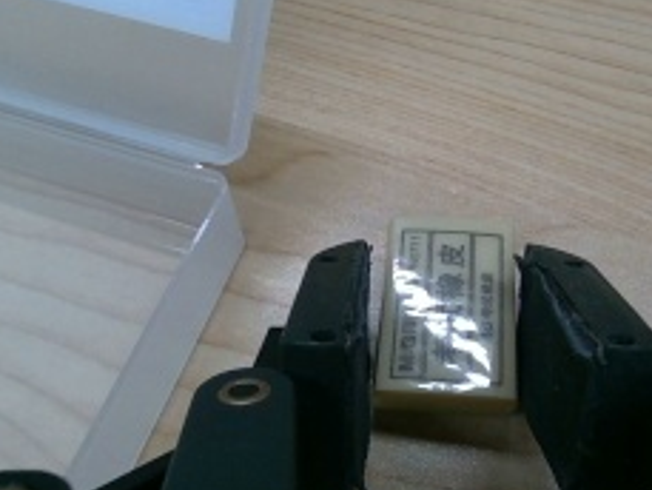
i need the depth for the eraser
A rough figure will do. About 0.09 m from the camera.
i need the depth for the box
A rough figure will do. About 0.11 m from the camera.
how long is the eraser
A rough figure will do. It measures roughly 0.03 m.
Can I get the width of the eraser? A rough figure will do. I'd say 0.02 m.
